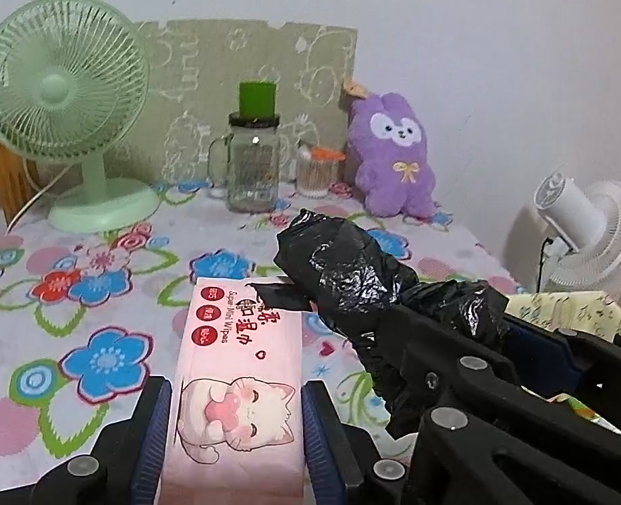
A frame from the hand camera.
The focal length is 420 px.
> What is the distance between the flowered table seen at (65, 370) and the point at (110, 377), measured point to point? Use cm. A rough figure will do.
About 4 cm.
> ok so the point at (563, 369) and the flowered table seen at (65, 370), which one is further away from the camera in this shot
The flowered table seen at (65, 370).
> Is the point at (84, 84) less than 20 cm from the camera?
No.
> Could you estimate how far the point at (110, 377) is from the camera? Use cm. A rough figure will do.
About 30 cm.
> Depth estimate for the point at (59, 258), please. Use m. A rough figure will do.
About 0.45 m.
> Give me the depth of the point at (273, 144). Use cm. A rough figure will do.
About 57 cm.
